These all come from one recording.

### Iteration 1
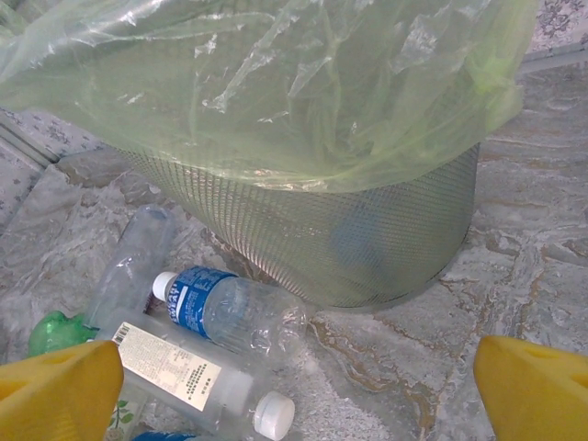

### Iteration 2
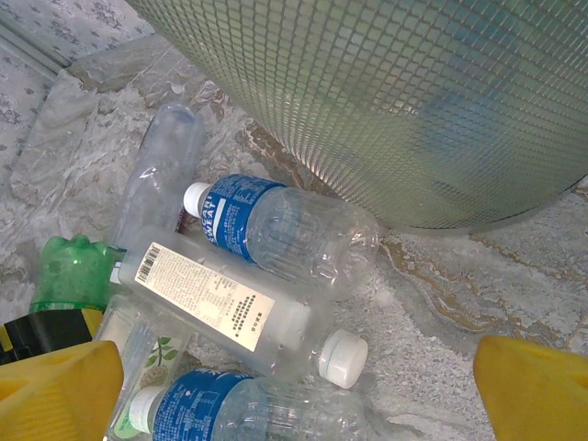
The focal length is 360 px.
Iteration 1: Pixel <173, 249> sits 0.45 m from the camera.
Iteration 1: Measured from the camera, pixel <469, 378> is 0.26 m away.
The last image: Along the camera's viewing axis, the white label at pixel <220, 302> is 0.23 m out.
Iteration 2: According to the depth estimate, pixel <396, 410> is 0.22 m from the camera.
